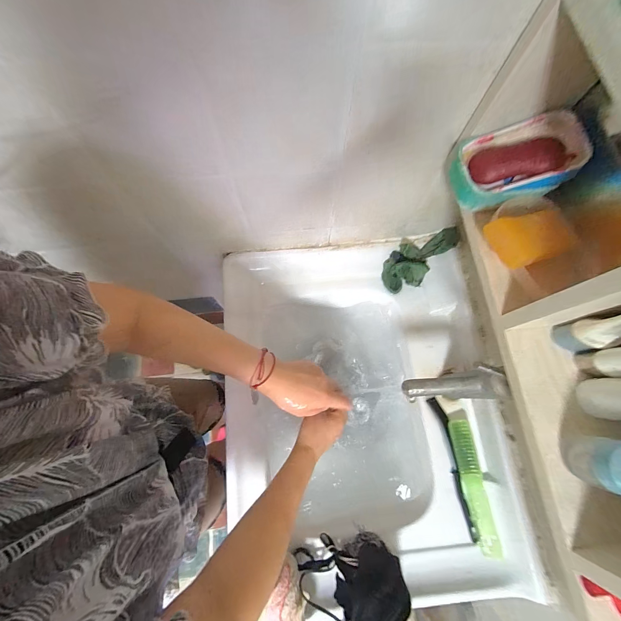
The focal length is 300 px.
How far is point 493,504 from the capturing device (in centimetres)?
48.3

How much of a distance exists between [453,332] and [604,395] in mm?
308

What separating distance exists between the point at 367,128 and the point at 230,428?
50.9 cm

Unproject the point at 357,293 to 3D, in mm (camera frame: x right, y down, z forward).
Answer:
(99, -35, 629)

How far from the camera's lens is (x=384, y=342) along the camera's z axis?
2.041 feet

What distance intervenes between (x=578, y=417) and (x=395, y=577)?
1.036 feet

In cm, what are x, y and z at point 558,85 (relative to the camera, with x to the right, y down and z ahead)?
(25.1, -22.8, 30.0)

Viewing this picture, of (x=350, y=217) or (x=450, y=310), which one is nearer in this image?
(x=350, y=217)

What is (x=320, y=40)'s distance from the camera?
0.879 ft

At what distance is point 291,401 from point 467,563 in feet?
1.31

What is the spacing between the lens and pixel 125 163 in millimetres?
360

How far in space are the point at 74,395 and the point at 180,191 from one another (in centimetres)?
28.9

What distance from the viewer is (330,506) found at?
528 mm

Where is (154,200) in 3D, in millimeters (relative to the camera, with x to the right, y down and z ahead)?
(-225, -159, 428)

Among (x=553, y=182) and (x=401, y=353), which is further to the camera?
(x=401, y=353)

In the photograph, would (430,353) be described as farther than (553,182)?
Yes

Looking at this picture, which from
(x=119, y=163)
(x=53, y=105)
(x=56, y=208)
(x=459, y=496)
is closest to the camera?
(x=53, y=105)

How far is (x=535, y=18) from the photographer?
251 mm

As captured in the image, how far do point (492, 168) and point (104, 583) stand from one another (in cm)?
52.2

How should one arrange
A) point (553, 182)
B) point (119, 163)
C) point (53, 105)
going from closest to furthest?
1. point (53, 105)
2. point (553, 182)
3. point (119, 163)

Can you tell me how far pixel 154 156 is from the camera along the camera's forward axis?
35.4cm

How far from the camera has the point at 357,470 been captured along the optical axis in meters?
0.56

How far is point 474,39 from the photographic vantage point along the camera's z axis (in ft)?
0.89
